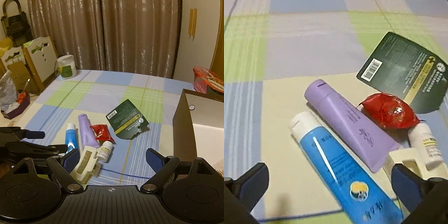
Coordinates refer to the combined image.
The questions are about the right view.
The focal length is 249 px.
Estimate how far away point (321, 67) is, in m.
0.332
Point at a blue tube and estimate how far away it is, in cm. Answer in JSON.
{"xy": [335, 161], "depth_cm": 21.9}
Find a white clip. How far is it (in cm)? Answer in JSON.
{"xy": [415, 161], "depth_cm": 21.9}
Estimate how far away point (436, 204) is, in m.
0.077
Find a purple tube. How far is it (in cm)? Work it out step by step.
Position in the image: (348, 124)
Edges: (338, 134), (359, 110)
Size in pixels = sqrt((359 - 338)^2 + (134 - 110)^2) = 32 px
Real size: about 3.4 cm
Depth = focal length * real size / size in pixels = 249 * 3.4 / 32 = 26.5 cm
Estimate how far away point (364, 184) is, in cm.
21.3
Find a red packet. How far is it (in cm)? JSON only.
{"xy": [388, 111], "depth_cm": 25.6}
